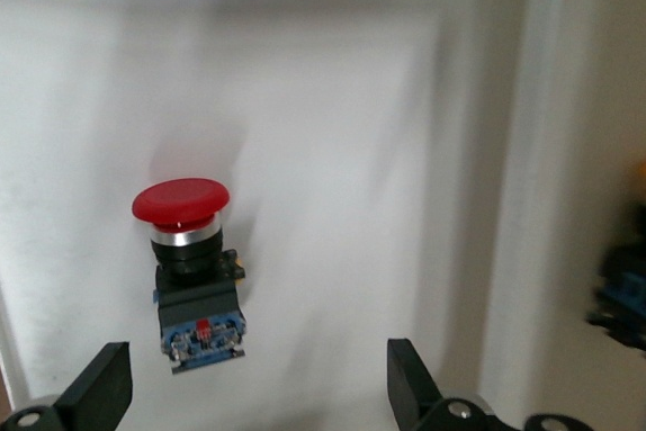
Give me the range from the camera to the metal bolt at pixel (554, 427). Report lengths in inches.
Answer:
The camera sees the metal bolt at pixel (554, 427) at a depth of 3.7 in.
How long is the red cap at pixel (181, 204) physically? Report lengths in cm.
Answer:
The length of the red cap at pixel (181, 204) is about 4.1 cm.
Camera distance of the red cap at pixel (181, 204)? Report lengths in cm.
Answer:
The estimated depth of the red cap at pixel (181, 204) from the camera is 17.9 cm.
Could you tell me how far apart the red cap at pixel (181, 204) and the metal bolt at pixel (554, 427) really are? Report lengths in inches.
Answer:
The actual distance between the red cap at pixel (181, 204) and the metal bolt at pixel (554, 427) is close to 5.5 in.
